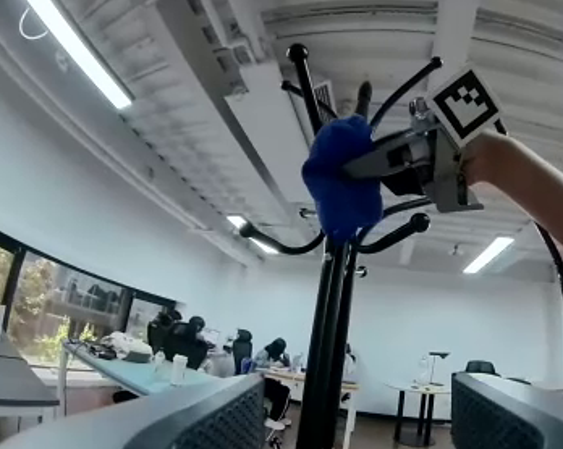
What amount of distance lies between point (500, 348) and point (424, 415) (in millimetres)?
1678

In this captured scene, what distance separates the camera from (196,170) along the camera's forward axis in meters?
3.393

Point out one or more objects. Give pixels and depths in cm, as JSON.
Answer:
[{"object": "pole", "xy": [319, 386], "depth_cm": 23.4}]

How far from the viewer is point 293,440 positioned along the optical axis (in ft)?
6.970

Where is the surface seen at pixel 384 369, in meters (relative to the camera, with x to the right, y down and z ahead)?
(1.448, 2.196, 3.041)

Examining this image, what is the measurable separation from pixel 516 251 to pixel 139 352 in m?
4.605

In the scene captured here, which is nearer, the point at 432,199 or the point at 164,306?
the point at 432,199

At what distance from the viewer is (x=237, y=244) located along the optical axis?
168.38 inches

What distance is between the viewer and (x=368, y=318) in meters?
3.499

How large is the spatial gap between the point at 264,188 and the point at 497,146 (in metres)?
2.644

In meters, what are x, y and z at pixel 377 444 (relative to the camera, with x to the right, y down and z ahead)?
(0.927, 2.529, 1.962)

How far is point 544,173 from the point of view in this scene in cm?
16.7

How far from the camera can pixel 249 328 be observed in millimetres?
4115

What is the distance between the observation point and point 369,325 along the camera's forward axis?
3.439m

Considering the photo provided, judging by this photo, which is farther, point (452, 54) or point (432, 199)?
point (452, 54)

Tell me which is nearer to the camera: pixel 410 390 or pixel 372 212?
pixel 372 212

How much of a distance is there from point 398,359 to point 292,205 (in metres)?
2.791

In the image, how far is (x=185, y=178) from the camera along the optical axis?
366.5cm
